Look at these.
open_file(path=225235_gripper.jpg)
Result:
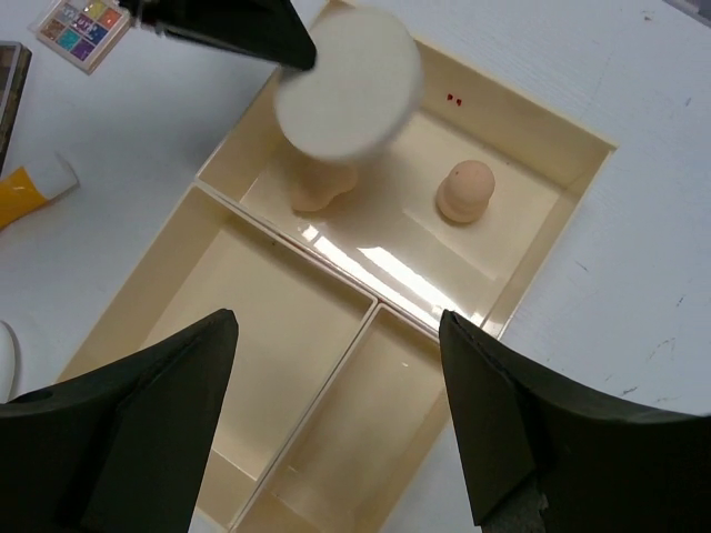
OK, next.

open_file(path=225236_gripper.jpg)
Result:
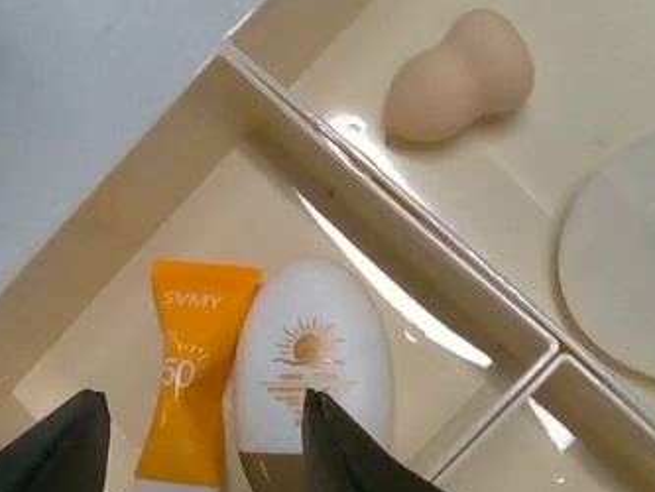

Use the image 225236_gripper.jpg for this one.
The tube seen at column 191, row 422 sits 28.3cm from the camera.
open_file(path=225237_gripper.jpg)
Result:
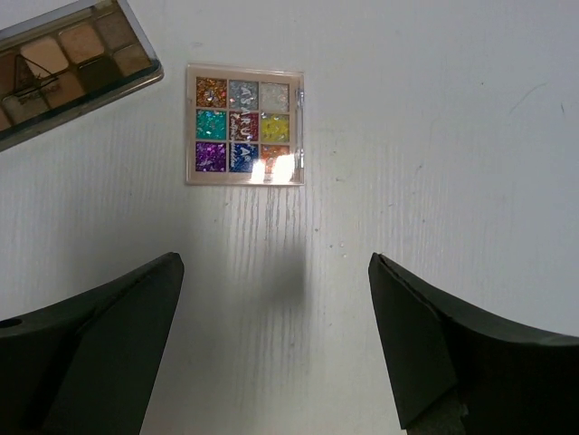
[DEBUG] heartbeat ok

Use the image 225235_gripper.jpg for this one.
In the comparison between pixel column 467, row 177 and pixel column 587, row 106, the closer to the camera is pixel column 467, row 177.
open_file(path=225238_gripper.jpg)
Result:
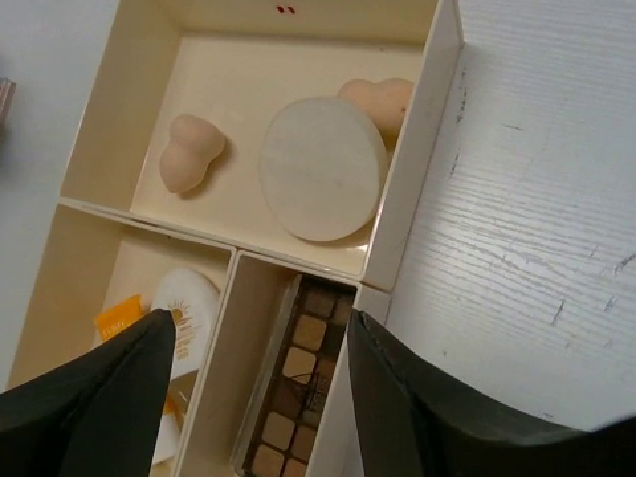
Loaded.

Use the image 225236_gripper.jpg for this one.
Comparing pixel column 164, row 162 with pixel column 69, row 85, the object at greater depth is pixel column 69, row 85.
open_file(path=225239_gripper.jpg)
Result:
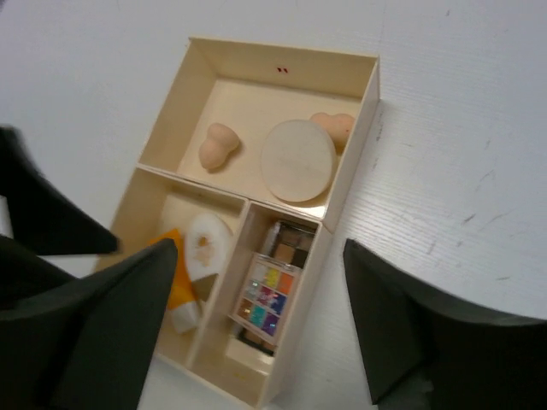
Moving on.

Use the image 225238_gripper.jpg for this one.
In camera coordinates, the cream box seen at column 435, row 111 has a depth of 30.8cm.
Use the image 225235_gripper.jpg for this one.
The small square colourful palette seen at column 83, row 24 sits 39.6cm from the camera.
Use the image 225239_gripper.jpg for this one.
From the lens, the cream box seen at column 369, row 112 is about 34.4cm away.
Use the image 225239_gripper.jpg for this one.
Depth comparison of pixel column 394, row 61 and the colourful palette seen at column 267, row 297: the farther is pixel column 394, row 61.
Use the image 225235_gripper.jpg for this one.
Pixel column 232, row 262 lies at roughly 35.0cm from the camera.
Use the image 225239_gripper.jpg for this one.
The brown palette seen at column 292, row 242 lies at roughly 34.6cm from the camera.
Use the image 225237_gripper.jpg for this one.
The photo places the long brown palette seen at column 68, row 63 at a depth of 19.4cm.
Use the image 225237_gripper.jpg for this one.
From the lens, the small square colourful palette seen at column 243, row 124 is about 21.4cm away.
